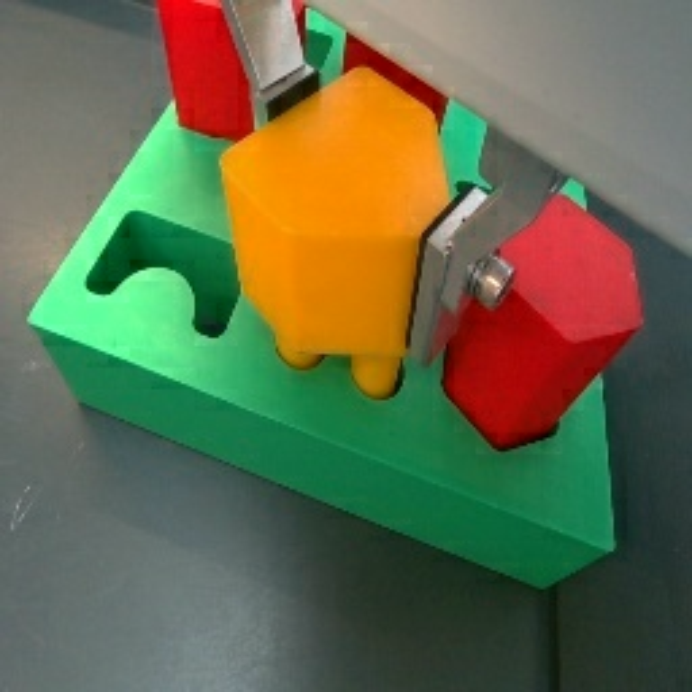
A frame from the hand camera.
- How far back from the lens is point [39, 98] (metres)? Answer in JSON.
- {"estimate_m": 0.30}
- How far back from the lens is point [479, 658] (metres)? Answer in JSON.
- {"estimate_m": 0.17}
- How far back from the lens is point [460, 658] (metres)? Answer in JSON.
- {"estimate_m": 0.17}
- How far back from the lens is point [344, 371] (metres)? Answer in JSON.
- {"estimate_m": 0.17}
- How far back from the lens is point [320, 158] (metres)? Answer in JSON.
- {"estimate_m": 0.13}
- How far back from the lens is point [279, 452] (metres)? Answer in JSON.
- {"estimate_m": 0.17}
